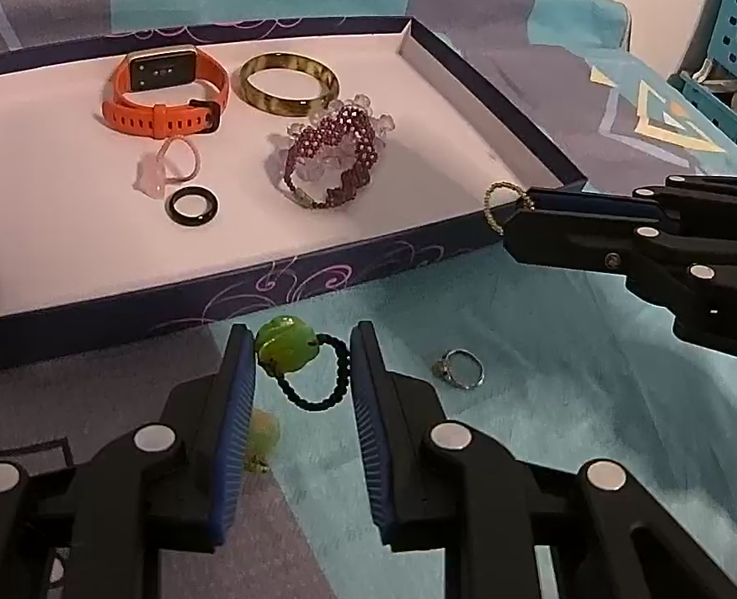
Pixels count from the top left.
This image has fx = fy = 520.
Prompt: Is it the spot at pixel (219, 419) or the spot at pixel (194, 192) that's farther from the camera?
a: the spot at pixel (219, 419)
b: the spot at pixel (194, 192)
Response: b

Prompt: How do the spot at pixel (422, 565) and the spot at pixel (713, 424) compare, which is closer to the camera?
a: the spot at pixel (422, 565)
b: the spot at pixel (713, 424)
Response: a

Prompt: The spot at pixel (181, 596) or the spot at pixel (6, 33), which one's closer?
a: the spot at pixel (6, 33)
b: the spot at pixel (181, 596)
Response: b

